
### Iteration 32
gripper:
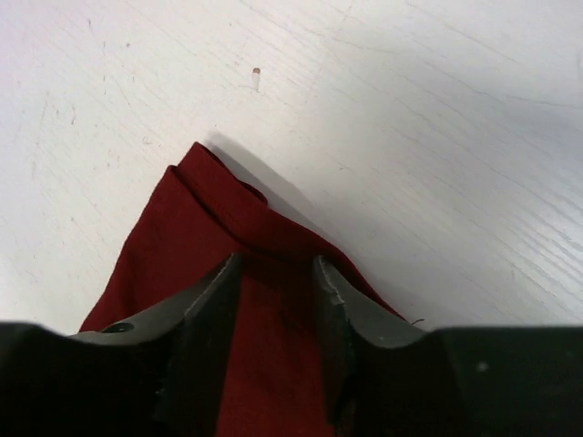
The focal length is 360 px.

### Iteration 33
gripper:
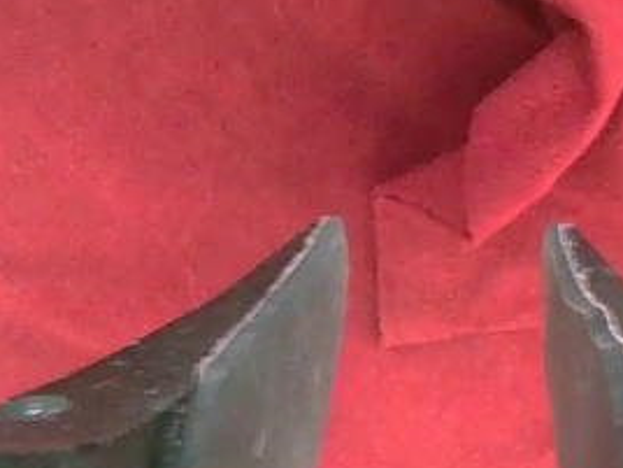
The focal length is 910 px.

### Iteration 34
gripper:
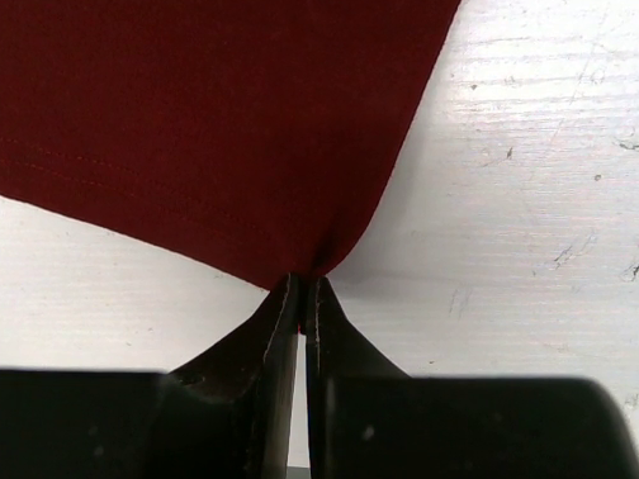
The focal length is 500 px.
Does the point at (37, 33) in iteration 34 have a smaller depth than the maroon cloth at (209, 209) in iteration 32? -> yes
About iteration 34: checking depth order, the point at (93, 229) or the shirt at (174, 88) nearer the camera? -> the shirt at (174, 88)
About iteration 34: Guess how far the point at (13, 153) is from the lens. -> 151 mm
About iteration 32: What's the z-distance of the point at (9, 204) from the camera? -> 274 mm
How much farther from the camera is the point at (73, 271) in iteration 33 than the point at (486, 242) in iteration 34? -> 112 mm
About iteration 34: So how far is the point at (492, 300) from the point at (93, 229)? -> 133 mm
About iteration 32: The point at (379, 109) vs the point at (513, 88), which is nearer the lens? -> the point at (513, 88)
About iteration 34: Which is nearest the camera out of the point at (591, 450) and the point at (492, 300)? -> the point at (591, 450)
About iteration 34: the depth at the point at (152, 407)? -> 32 mm
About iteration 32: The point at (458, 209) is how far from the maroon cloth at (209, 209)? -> 106 mm
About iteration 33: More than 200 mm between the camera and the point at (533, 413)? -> yes
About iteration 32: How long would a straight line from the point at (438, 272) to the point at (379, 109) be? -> 64 mm
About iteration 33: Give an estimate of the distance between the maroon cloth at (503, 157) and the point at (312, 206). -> 56 mm
